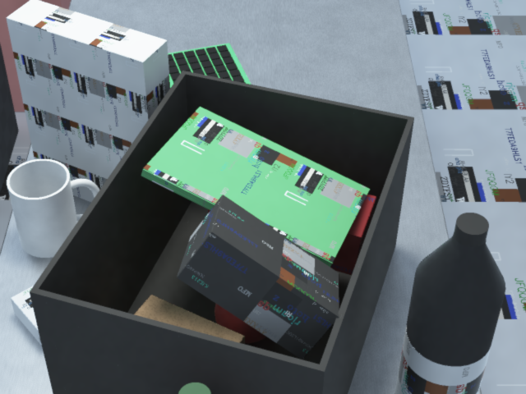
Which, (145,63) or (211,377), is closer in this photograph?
(211,377)

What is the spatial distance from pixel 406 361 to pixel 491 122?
185.0cm

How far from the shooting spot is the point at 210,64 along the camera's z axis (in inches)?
62.25

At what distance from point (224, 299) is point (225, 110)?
14.85 inches

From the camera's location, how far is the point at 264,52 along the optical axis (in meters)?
1.640

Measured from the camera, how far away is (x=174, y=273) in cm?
124.9

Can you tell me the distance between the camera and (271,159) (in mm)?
1128

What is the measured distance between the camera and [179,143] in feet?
3.601

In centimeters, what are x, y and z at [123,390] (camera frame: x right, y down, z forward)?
(-14.5, 20.2, 99.4)

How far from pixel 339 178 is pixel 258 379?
0.321 meters

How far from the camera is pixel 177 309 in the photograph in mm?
1139

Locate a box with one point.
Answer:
(85, 87)

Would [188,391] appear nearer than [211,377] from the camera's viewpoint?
Yes

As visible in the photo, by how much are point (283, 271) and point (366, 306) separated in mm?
209

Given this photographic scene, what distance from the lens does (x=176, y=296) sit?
3.999ft

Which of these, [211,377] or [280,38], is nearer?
[211,377]

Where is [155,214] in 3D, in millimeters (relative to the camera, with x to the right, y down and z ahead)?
(-137, 23, 1218)

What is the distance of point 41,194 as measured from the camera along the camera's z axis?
4.255ft
